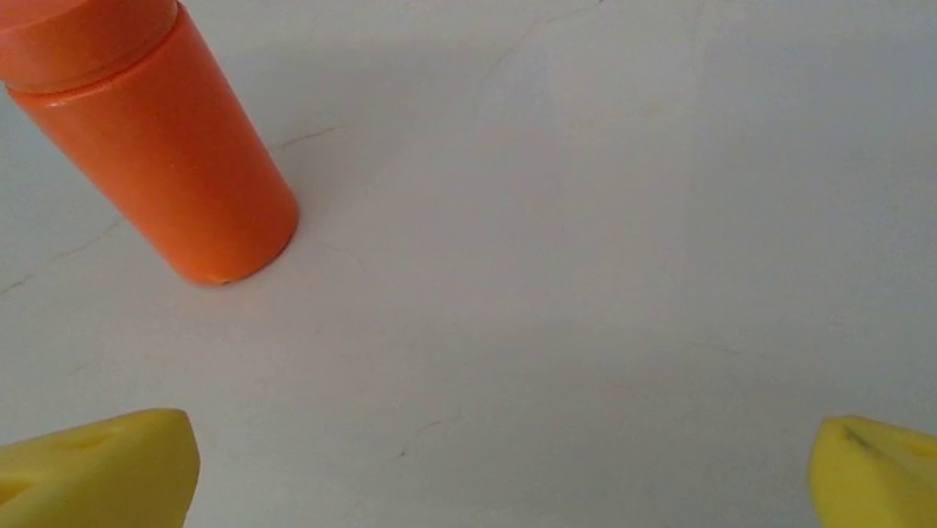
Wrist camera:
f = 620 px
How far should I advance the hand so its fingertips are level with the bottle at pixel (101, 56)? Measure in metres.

approximately 0.090 m

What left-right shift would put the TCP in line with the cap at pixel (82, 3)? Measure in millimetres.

left by 102 mm

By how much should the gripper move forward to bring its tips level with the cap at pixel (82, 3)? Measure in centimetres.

approximately 8.7 cm

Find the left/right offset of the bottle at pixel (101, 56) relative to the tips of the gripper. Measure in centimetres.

left by 10.2 cm

